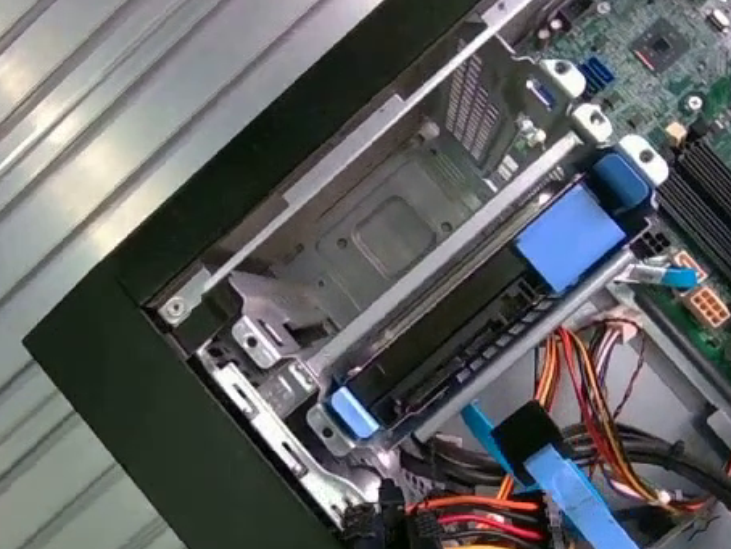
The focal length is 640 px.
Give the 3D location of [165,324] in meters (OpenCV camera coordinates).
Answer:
(-0.060, 0.015, 0.189)

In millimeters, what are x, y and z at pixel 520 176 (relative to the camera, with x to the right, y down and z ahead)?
(48, -30, 198)

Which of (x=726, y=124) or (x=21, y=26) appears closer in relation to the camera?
(x=726, y=124)

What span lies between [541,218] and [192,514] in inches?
5.31

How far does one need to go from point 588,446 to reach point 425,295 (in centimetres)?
13.3

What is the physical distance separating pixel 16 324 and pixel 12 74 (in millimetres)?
150

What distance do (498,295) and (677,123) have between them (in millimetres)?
177

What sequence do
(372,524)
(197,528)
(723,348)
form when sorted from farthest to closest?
(723,348), (197,528), (372,524)

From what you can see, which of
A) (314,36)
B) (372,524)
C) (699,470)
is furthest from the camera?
(314,36)

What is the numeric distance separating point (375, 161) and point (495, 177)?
62 millimetres

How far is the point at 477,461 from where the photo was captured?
27.3 cm

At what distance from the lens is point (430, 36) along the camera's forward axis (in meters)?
0.182

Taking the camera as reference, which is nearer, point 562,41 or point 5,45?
point 562,41

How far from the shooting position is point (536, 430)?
5.77 inches

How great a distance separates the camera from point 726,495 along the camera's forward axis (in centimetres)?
26.3

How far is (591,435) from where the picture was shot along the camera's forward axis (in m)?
0.276

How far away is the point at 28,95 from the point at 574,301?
34.0 cm

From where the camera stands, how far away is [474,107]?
26.9 cm

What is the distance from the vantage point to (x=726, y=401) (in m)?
0.331

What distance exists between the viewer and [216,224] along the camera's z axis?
0.603 ft

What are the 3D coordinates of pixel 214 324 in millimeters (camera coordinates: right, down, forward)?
(-45, 15, 188)

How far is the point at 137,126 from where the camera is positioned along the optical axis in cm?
37.1

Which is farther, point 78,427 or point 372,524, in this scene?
point 78,427
